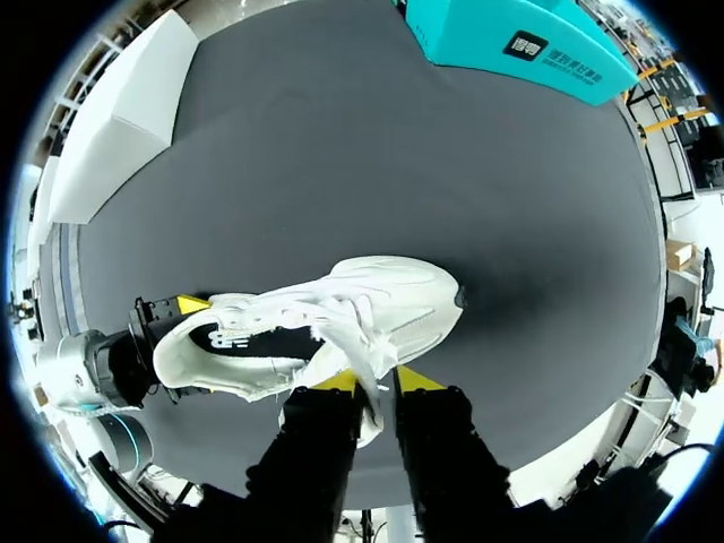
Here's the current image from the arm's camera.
**Question:** For the spot at pixel (468, 179) and the sneaker at (386, 300), which is farther from the camera?
**Answer:** the spot at pixel (468, 179)

**Question:** For the spot at pixel (236, 377) and the spot at pixel (542, 240), which is farther from the camera?
**Answer:** the spot at pixel (542, 240)

**Question:** For the spot at pixel (248, 101) and the spot at pixel (230, 424), which is farther from the camera?
**Answer:** the spot at pixel (230, 424)

**Question:** Find the real distance, not the image one, between the spot at pixel (542, 240) and the sneaker at (386, 300).
**Answer:** approx. 22.6cm

**Question:** What's the depth of the spot at pixel (179, 212) in this frame?
**Answer:** approx. 22.1cm

**Question:** what depth is the spot at pixel (182, 231) at
**Answer:** approx. 22.4cm

